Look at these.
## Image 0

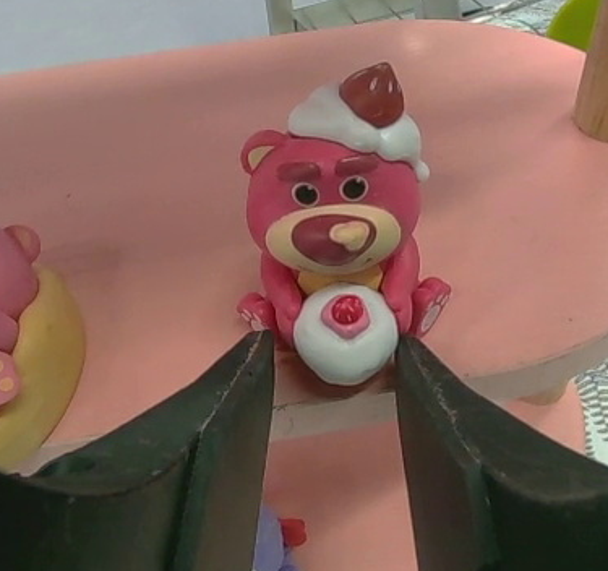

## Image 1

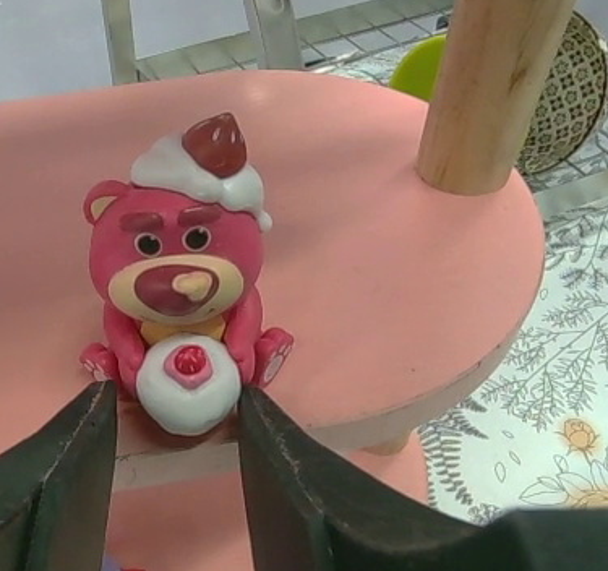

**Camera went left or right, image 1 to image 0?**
Left

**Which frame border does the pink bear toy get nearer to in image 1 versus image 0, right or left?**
Left

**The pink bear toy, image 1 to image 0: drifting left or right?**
Right

